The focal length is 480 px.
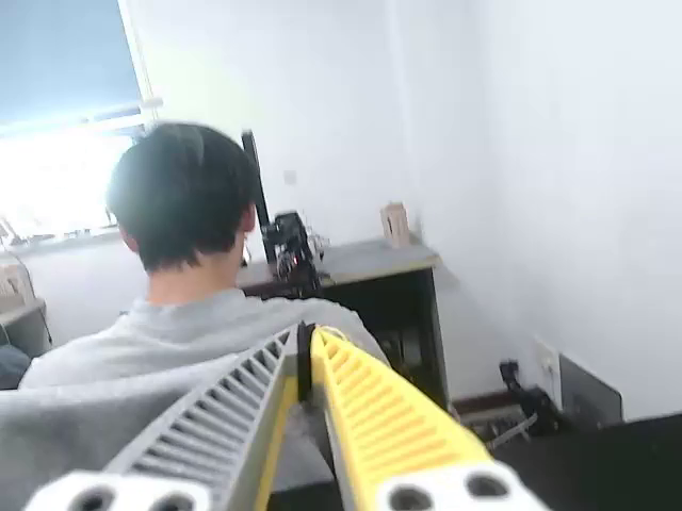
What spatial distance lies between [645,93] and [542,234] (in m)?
0.71

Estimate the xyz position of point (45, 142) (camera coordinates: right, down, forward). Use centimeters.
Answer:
(-148.6, -56.1, 254.5)

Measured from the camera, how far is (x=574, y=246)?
1.57m

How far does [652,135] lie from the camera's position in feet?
3.70

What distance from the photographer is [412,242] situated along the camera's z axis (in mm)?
2598

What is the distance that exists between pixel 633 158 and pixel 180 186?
1.09m

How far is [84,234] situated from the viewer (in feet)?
8.73

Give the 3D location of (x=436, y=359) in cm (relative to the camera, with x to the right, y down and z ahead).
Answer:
(54.7, 56.3, 248.5)

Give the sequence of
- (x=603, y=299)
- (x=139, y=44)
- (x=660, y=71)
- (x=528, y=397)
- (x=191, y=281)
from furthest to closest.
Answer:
(x=139, y=44)
(x=528, y=397)
(x=603, y=299)
(x=660, y=71)
(x=191, y=281)

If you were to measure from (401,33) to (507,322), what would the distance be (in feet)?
4.92

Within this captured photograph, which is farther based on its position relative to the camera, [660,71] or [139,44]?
[139,44]

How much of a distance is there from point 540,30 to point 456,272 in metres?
1.20

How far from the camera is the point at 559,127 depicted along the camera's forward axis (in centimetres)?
150.7

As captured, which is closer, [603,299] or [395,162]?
[603,299]

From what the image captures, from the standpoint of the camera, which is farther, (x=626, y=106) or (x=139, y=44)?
(x=139, y=44)

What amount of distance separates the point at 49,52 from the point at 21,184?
2.306ft

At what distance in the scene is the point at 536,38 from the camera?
5.029 feet

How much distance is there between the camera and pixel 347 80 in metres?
2.48

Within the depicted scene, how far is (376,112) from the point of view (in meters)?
2.51

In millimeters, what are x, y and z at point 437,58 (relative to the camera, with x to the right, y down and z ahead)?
(481, -854, 2170)

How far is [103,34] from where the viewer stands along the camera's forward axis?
2421mm

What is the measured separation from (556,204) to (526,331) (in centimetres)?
72.8

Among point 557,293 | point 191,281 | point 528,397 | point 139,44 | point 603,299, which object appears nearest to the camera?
point 191,281
